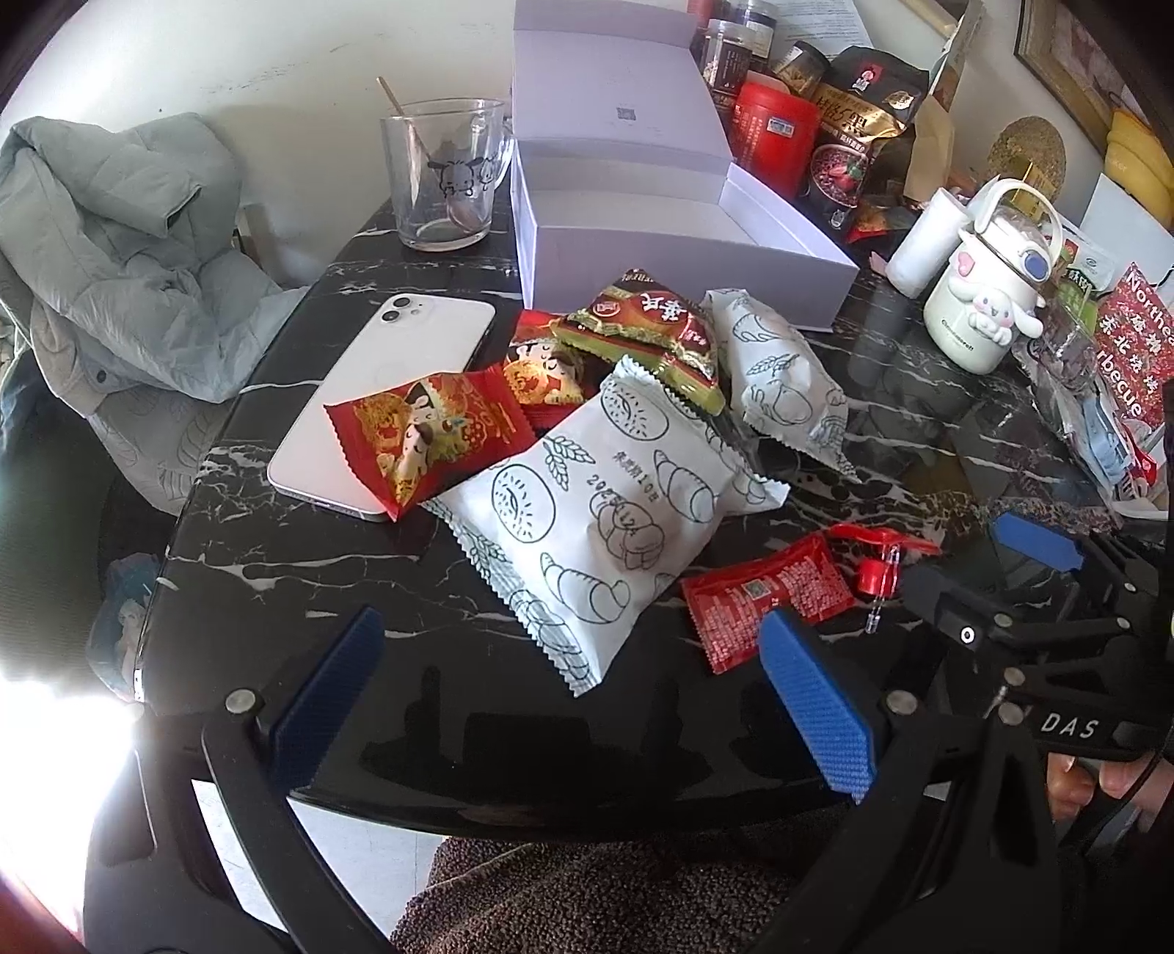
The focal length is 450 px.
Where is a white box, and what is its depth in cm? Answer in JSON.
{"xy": [625, 173], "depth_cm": 36.8}
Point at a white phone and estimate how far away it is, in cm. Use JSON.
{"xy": [417, 336], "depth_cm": 22.2}
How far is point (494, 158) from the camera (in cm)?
25.2
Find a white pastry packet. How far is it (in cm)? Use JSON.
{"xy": [580, 528], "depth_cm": 13.4}
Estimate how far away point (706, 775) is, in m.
0.125
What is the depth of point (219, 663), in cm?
12.4
